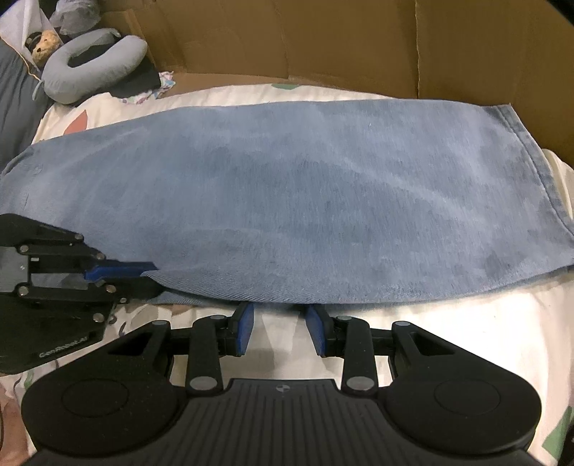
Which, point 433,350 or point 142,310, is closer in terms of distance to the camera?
point 433,350

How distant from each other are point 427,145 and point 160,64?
0.66 metres

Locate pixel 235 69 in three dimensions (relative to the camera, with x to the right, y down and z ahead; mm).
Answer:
(-90, -315, 411)

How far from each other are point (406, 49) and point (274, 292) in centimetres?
29.0

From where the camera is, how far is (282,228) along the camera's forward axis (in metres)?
0.18

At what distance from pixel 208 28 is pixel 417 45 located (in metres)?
0.37

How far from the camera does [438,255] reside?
146mm

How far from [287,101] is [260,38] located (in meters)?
0.18

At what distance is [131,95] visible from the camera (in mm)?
416

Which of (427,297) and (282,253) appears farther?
(282,253)

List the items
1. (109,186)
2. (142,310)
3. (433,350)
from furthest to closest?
(109,186)
(142,310)
(433,350)

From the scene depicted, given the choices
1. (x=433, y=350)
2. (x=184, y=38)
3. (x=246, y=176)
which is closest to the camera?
(x=433, y=350)

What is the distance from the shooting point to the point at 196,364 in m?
0.06

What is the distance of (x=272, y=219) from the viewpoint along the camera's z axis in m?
0.19

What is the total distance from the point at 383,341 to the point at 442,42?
28.3 centimetres

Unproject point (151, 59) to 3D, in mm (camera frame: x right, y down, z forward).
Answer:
(-342, -463, 494)

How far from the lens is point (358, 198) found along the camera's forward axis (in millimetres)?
177

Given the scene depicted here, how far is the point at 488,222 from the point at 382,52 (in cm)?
22.9

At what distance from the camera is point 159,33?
40.8 cm

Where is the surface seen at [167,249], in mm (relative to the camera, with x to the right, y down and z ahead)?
(-91, 9, 191)

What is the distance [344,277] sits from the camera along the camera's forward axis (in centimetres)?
13.7

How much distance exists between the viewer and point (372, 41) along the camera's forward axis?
0.758ft

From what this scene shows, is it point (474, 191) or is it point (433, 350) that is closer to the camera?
point (433, 350)
